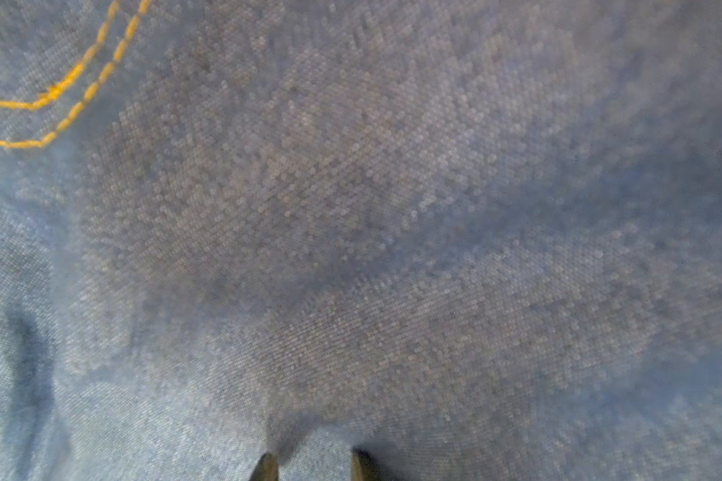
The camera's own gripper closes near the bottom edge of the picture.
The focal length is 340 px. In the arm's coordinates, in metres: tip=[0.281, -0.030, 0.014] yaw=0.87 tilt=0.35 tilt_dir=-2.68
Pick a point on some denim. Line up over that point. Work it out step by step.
Denim: pixel (433, 228)
Going straight down, the gripper lands at: (316, 461)
Offset right in the image ≈ 0.025 m
Offset up in the image ≈ 0.065 m
Image right, in the arm's axes = (cos(yaw), sin(yaw)) = (cos(0.87), sin(0.87)) = (0.645, 0.764)
Image up, in the arm's axes = (-sin(yaw), cos(yaw)) = (-0.764, 0.645)
Move = offset right × image right + offset up × image up = 0.025 × (0.645, 0.764) + 0.065 × (-0.764, 0.645) = (-0.034, 0.061) m
Goal = tip + move = (0.281, -0.030) + (-0.034, 0.061) = (0.247, 0.031) m
Distance to move = √((-0.034)² + 0.061²) = 0.070 m
Lined up before the move (within 0.02 m)? 0.070 ≥ 0.02, so no
